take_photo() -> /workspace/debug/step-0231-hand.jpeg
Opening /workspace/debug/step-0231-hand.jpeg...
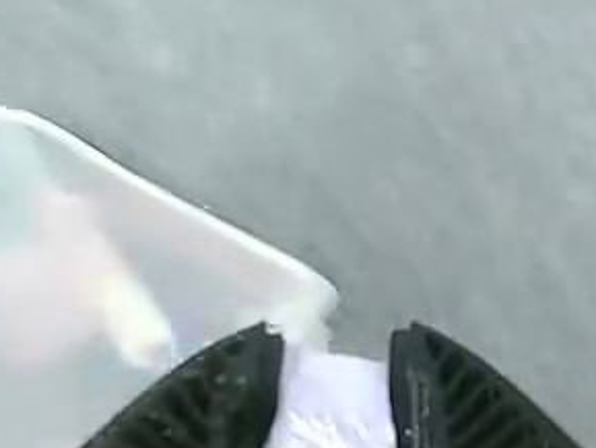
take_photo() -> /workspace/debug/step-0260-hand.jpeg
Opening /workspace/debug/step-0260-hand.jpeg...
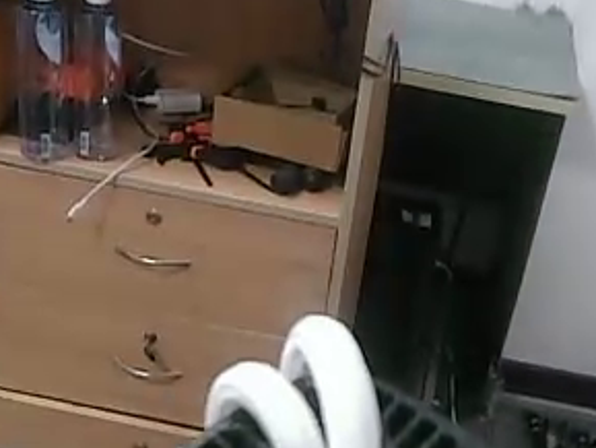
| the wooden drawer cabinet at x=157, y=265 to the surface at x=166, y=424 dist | 11.1 inches. |
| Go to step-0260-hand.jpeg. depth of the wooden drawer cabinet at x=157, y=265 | 53.3 inches. |
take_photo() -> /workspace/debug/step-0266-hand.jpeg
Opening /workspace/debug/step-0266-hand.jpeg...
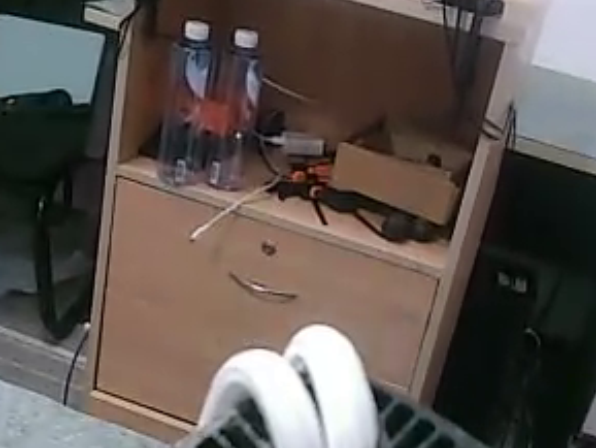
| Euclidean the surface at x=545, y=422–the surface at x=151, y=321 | 29.4 inches. |
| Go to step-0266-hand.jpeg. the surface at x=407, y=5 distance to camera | 46.2 inches. |
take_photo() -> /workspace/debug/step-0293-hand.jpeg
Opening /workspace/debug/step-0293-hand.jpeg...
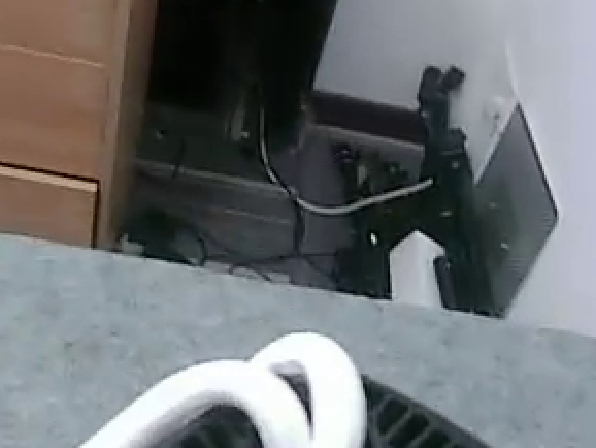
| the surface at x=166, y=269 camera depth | 19.7 inches. |
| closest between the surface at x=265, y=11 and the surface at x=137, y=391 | The surface at x=137, y=391. |
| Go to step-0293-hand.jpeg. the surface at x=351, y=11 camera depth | 65.7 inches. |
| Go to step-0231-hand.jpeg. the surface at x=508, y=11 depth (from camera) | 12.8 inches. |
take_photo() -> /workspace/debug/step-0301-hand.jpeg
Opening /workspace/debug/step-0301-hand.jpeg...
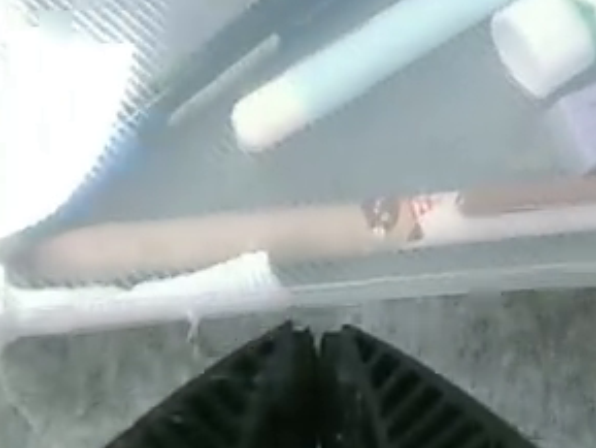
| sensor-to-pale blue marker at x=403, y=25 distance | 7.9 inches. |
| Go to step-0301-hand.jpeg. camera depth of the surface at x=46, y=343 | 7.7 inches. |
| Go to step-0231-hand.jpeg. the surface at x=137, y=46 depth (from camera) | 12.5 inches. |
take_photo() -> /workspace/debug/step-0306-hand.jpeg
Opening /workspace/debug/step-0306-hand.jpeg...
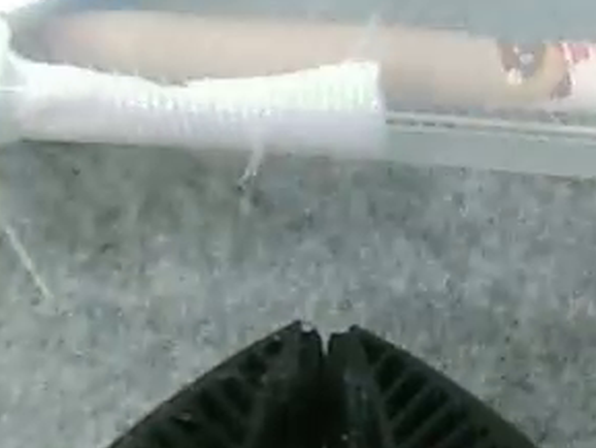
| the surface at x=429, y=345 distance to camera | 5.7 inches. |
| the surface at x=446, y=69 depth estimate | 5.7 inches. |
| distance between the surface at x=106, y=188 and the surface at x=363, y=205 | 1.6 inches. |
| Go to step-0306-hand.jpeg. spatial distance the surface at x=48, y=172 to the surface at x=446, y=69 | 2.5 inches. |
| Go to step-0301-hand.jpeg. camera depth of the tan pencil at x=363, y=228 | 7.6 inches. |
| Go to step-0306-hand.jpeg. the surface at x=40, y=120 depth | 5.1 inches. |
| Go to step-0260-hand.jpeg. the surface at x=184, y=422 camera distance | 58.2 inches. |
